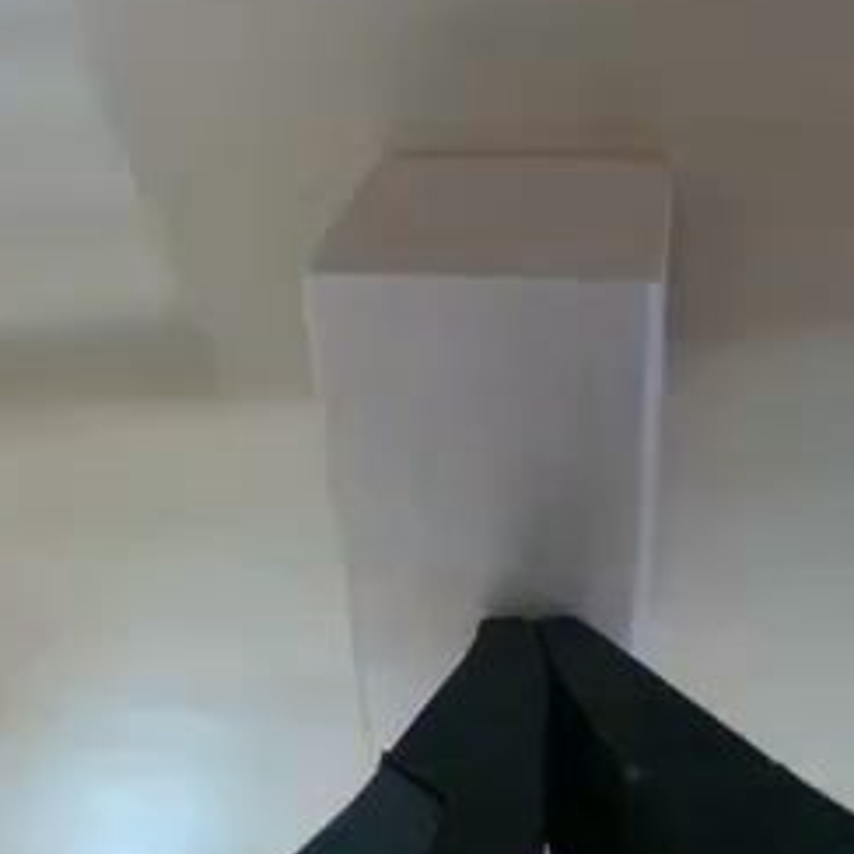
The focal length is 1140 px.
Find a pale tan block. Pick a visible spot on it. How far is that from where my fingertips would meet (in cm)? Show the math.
Where the fingertips would meet: pixel (524, 674), depth ≈ 11.0 cm
Pale tan block: pixel (491, 267), depth ≈ 9.4 cm
Forward = object depth - fingertip depth = 9.4 - 11.0 = -1.6 cm
Right of the fingertips ≈ -0.4 cm
Down from the fingertips ≈ -3.6 cm
Straight-line distance = √(forward² + right² + down²) = √((-1.6)² + (-0.4)² + (-3.6)²) = 4.0 cm
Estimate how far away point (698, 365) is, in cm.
12.2
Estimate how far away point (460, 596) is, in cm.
10.9
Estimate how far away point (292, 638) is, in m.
0.16
